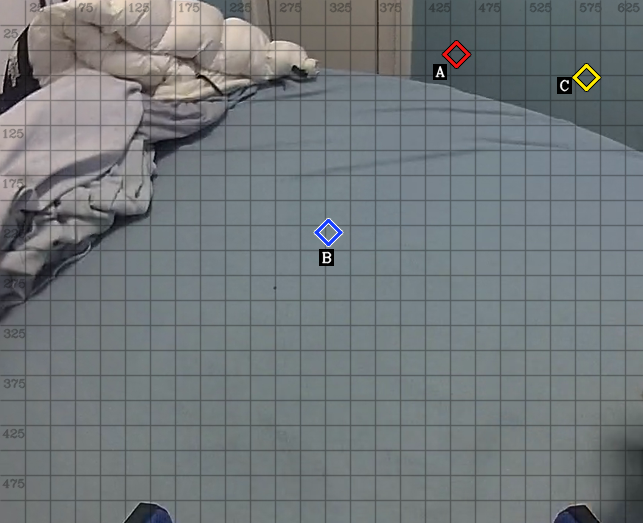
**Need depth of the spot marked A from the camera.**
In this image, the depth of the spot marked A is roughly 141.1 centimetres.

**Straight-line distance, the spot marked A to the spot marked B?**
Straight-line distance, the spot marked A to the spot marked B: 128.8 centimetres.

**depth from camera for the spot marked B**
In camera coordinates, the spot marked B has a depth of 42.7 centimetres.

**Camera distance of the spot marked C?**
From the lens, the spot marked C is about 115.5 centimetres away.

